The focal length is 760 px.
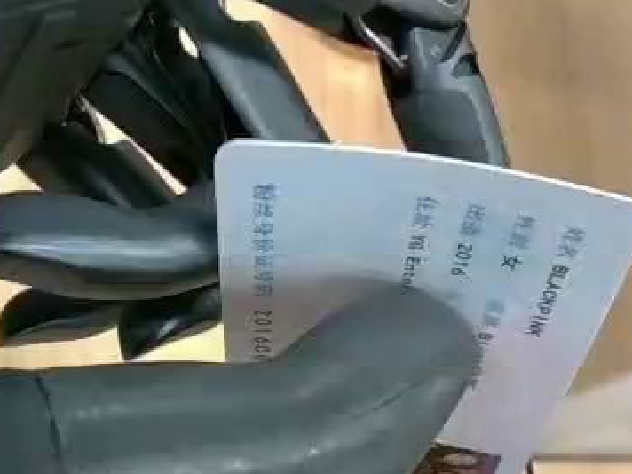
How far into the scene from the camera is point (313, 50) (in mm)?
369

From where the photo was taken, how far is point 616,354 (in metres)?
0.362

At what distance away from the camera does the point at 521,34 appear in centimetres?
43.7

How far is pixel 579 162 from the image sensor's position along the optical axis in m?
0.412

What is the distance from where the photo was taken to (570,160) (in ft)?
1.344
